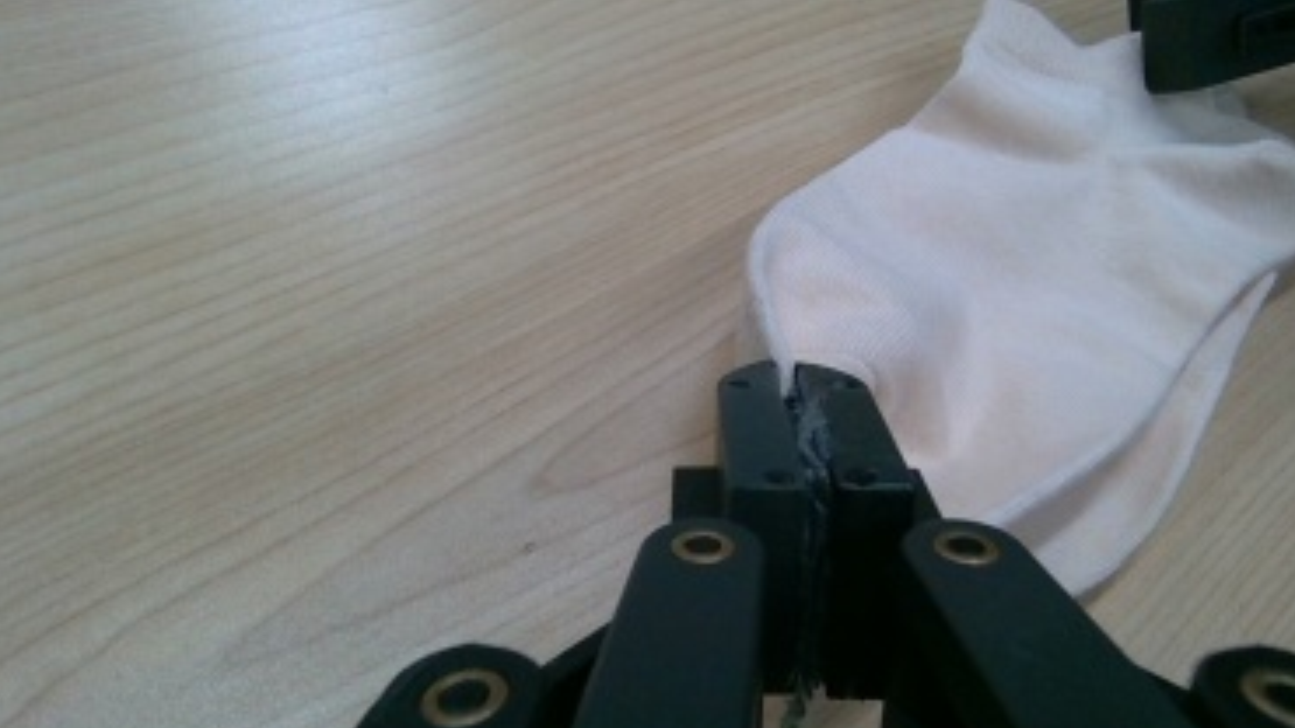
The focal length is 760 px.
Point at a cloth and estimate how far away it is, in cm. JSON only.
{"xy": [1023, 267], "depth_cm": 16.3}
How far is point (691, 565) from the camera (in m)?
0.071
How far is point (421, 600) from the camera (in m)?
0.116
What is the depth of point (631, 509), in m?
0.129
